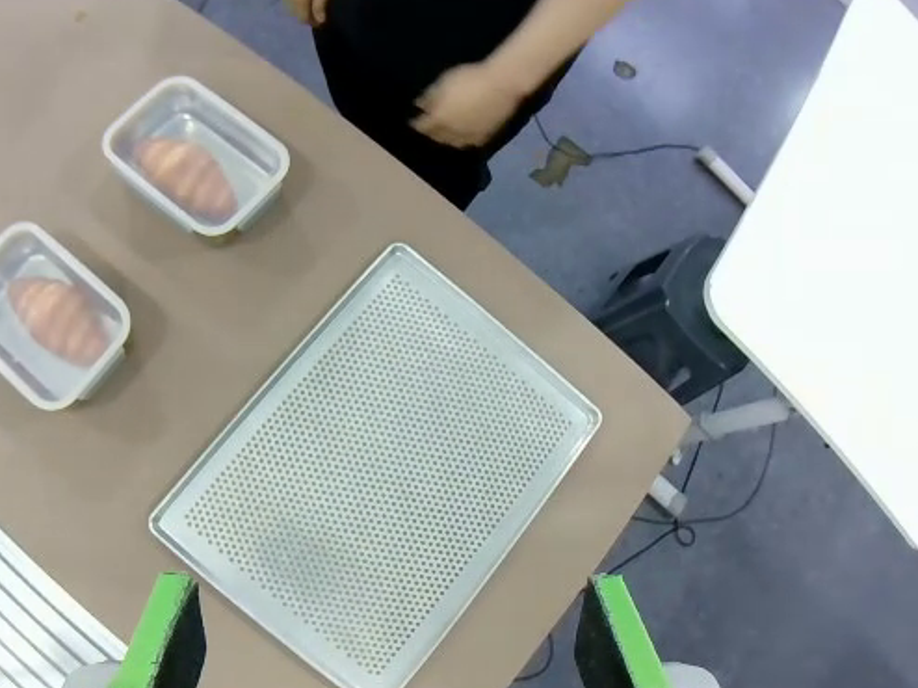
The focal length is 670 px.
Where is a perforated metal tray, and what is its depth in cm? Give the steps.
Location: (378, 469)
Edge pixels: (257, 624), (508, 330)
Apparent size = sqrt((508 - 257)^2 + (624 - 330)^2) = 387 px
Actual size: about 41.2 cm
Depth = focal length * actual size / apparent size = 670 * 41.2 / 387 = 71.3 cm
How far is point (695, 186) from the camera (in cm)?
188.9
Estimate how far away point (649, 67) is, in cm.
194.4
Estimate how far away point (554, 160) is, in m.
1.82
